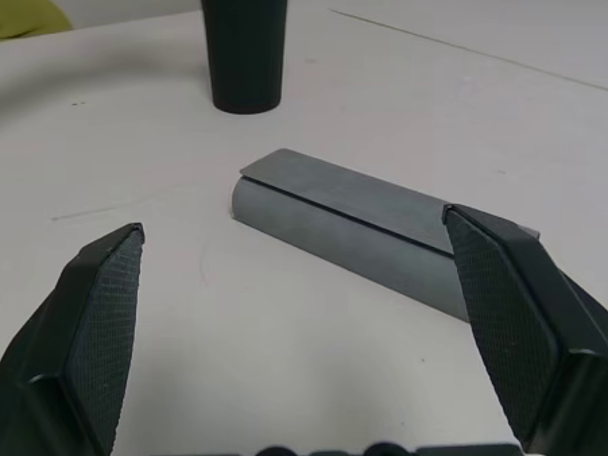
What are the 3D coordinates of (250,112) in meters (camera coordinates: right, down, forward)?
(-0.042, -0.090, 0.410)

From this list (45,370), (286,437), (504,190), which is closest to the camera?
(45,370)

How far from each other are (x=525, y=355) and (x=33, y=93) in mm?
451

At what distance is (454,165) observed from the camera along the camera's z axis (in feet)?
1.16

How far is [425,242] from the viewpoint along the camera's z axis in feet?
0.77

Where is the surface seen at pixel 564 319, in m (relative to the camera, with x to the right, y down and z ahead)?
(0.041, 0.014, 0.088)

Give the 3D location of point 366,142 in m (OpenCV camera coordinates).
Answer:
(0.043, -0.061, 0.377)

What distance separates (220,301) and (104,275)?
0.15m

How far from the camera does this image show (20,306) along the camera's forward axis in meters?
0.23

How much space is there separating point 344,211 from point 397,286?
0.04 m

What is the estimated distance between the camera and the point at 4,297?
23.2 centimetres

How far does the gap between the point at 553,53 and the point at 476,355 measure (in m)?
0.47

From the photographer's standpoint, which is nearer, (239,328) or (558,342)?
(558,342)

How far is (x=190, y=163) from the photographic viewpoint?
348mm

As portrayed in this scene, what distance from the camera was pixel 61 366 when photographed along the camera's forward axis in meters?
0.08

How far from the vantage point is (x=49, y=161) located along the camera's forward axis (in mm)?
336

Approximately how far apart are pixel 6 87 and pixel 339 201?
0.35 meters

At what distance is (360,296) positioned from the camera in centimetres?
25.7

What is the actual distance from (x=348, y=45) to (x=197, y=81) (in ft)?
0.61

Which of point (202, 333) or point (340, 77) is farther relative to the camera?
point (340, 77)

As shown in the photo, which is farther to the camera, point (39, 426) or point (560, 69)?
point (560, 69)

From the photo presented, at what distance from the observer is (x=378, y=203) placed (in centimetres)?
25.5

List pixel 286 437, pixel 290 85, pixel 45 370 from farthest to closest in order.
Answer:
pixel 290 85 > pixel 286 437 > pixel 45 370
